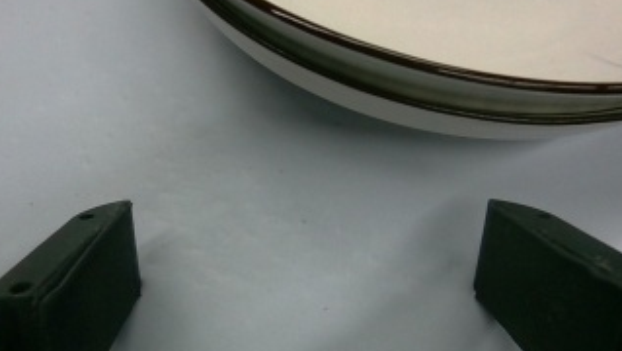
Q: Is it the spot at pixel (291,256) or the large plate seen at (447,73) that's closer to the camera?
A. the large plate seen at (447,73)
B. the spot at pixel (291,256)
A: A. the large plate seen at (447,73)
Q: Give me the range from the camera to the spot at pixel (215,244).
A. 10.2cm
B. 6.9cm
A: A. 10.2cm
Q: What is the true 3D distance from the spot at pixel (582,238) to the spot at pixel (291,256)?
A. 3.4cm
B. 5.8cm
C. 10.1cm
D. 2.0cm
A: B. 5.8cm
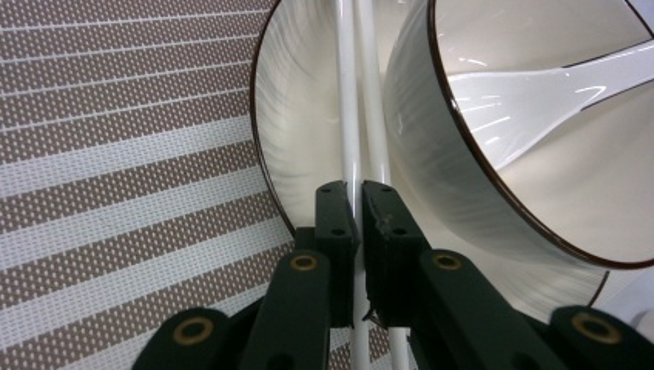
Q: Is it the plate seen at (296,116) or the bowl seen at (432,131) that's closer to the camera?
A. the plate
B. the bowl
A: B. the bowl
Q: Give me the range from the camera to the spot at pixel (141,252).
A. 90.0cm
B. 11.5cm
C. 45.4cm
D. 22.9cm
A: B. 11.5cm
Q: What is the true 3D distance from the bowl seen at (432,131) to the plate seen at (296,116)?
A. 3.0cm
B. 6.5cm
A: B. 6.5cm
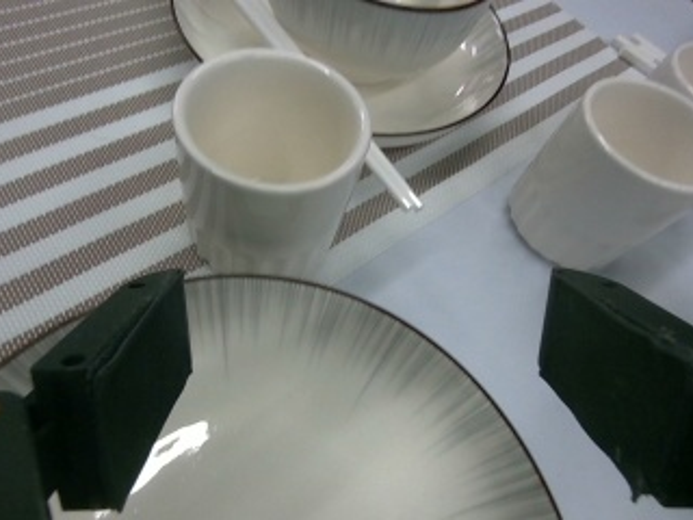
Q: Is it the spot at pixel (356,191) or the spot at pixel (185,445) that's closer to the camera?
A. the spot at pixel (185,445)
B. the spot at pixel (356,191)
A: A. the spot at pixel (185,445)
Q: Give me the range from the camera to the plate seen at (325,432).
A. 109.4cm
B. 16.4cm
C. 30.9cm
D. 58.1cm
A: B. 16.4cm
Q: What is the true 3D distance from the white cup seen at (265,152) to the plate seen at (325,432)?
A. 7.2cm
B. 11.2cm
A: B. 11.2cm
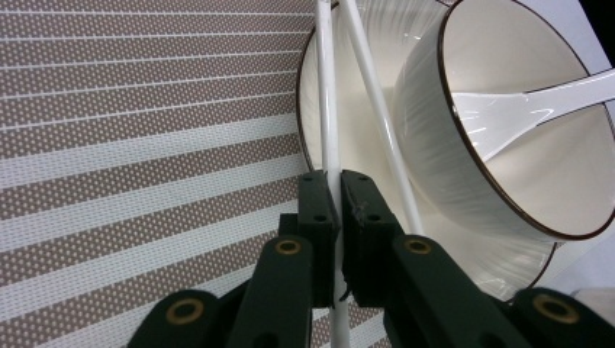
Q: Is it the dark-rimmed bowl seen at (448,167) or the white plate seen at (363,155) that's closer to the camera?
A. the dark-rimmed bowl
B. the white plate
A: A. the dark-rimmed bowl
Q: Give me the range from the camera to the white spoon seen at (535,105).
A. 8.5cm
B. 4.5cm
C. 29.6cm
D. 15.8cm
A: D. 15.8cm
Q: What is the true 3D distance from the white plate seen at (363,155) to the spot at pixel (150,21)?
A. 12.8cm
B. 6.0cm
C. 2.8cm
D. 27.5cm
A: A. 12.8cm
